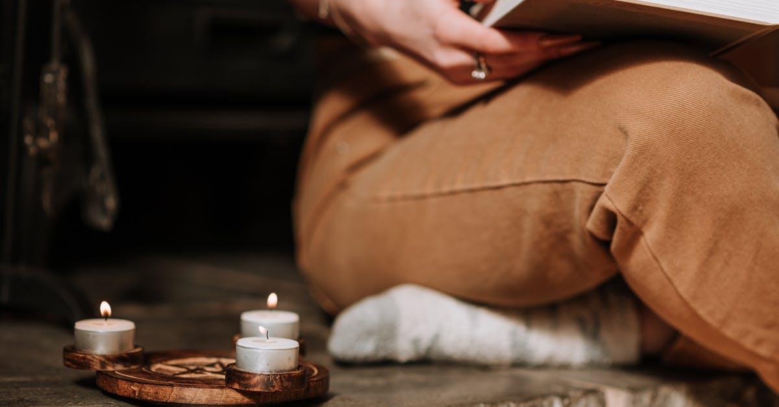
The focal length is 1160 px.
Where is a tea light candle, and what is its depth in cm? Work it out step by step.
Pixel: (266, 354)
Edges: (235, 352), (296, 355)
Apparent size = √((296 − 235)² + (355 − 352)²) = 61 px
Physical size ≈ 3.7 cm
Distance from the camera = focal length × physical size ÷ apparent size = 1160 × 3.7 ÷ 61 = 70.4 cm
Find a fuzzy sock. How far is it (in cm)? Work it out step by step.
Pixel: (487, 329)
Edges: (332, 329), (639, 332)
Apparent size = √((639 − 332)² + (332 − 329)²) = 307 px
Physical size ≈ 23.5 cm
Distance from the camera = focal length × physical size ÷ apparent size = 1160 × 23.5 ÷ 307 = 88.8 cm
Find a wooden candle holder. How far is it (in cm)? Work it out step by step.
Pixel: (211, 380)
Edges: (97, 377), (328, 383)
Apparent size = √((328 − 97)² + (383 − 377)²) = 231 px
Physical size ≈ 14.1 cm
Distance from the camera = focal length × physical size ÷ apparent size = 1160 × 14.1 ÷ 231 = 70.8 cm
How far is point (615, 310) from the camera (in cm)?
90.6
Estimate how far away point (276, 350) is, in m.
0.692
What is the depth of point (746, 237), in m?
0.737
